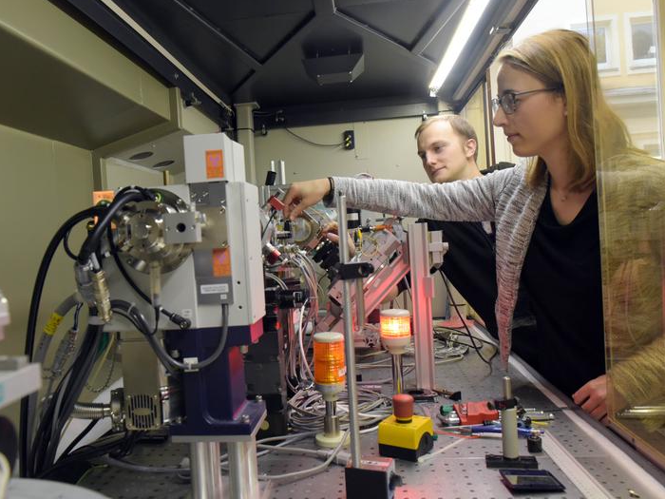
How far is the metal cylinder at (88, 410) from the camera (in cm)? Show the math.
Endpoints: (72, 411), (110, 411)
Actual span ≈ 7.3 cm
Apparent span = 110 - 72 = 38 px
Focal length ≈ 430 px
Depth = focal length · actual span / apparent span = 430 · 7.3 / 38 = 82.6 cm
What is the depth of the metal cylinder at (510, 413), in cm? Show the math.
Endpoints: (507, 376), (511, 460)
Actual span ≈ 16.8 cm
Apparent span = √((511 - 507)² + (460 - 376)²) = 84 px
Depth = focal length · actual span / apparent span = 430 · 16.8 / 84 = 86.0 cm
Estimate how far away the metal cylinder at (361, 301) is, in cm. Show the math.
Endpoints: (359, 279), (361, 330)
Actual span ≈ 11.0 cm
Apparent span = √((361 - 359)² + (330 - 279)²) = 51 px
Depth = focal length · actual span / apparent span = 430 · 11.0 / 51 = 92.7 cm
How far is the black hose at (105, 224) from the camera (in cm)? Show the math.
Endpoints: (147, 189), (77, 261)
Actual span ≈ 14.7 cm
Apparent span = √((147 - 77)² + (261 - 189)²) = 100 px
Depth = focal length · actual span / apparent span = 430 · 14.7 / 100 = 63.2 cm
